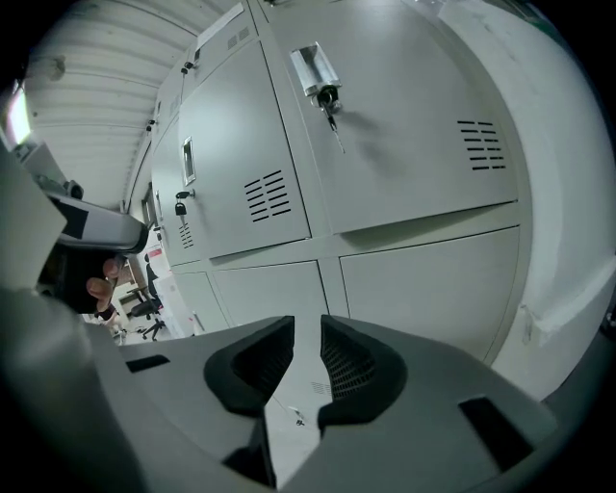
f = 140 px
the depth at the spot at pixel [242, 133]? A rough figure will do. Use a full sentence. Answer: Along the camera's viewing axis, the spot at pixel [242, 133] is 19 cm out.
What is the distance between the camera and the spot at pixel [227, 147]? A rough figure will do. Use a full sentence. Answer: The spot at pixel [227, 147] lies at roughly 20 cm from the camera.
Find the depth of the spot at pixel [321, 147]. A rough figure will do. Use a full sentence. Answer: The spot at pixel [321, 147] has a depth from the camera of 14 cm.
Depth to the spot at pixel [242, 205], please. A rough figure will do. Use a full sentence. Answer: The distance from the camera to the spot at pixel [242, 205] is 22 cm.
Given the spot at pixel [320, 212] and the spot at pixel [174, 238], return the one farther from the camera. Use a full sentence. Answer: Of the two, the spot at pixel [320, 212] and the spot at pixel [174, 238], the farther is the spot at pixel [174, 238].
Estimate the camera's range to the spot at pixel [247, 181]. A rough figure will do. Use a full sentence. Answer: The spot at pixel [247, 181] sits 20 cm from the camera.
